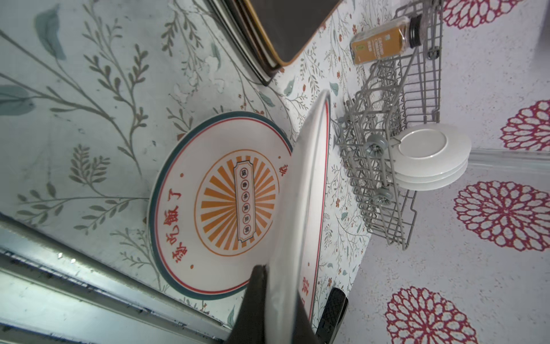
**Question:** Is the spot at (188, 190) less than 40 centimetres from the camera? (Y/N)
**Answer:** Y

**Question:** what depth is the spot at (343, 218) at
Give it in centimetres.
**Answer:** 42.8

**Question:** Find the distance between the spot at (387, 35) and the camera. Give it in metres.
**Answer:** 0.314

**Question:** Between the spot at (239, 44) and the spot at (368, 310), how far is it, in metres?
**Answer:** 0.647

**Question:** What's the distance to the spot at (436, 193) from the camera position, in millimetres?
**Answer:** 641

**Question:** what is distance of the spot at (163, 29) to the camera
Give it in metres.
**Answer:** 0.150

